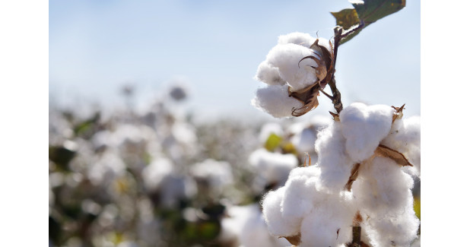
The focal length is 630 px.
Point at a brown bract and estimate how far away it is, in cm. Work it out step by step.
Location: (317, 85)
Edge pixels: (300, 115), (330, 42)
Size in pixels = √((330 - 300)² + (115 - 42)²) = 79 px
Actual size ≈ 5.8 cm
Depth = focal length × actual size / size in pixels = 630 × 5.8 / 79 = 46.3 cm
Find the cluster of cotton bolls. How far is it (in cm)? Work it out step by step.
Location: (287, 74)
Edge pixels: (266, 112), (307, 33)
Size in pixels = √((307 - 266)² + (112 - 33)²) = 89 px
Actual size ≈ 6.5 cm
Depth = focal length × actual size / size in pixels = 630 × 6.5 / 89 = 46.0 cm
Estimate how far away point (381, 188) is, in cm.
44.9
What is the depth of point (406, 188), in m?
0.459
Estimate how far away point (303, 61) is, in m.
0.447
